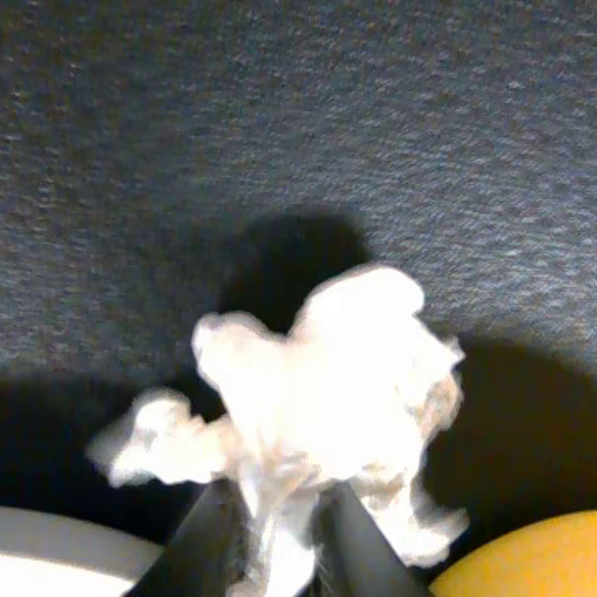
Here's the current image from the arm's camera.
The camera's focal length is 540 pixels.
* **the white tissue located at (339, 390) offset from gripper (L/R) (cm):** 1 to the right
